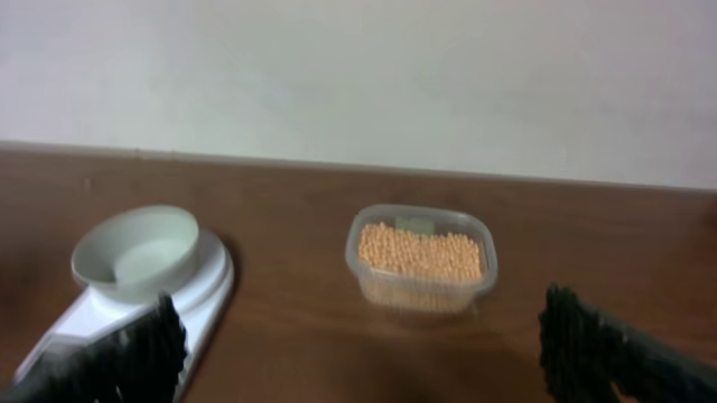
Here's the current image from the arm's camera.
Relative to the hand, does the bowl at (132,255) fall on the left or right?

The bowl at (132,255)? left.

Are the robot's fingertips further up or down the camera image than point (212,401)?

In the camera image, the robot's fingertips appear further up.

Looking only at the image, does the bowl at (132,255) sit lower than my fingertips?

No.

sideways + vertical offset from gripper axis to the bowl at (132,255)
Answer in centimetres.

To center the bowl at (132,255) on the tool axis, the gripper moves 25.9 centimeters left and 16.1 centimeters down.

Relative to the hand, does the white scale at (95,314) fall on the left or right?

The white scale at (95,314)? left.

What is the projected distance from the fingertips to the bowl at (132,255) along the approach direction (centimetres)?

Close to 27.9 centimeters.

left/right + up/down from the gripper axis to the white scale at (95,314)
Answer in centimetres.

It's 27.4 centimeters left and 19.6 centimeters down in the gripper's frame.

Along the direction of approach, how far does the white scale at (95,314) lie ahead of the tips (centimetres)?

It's 22.1 centimeters.

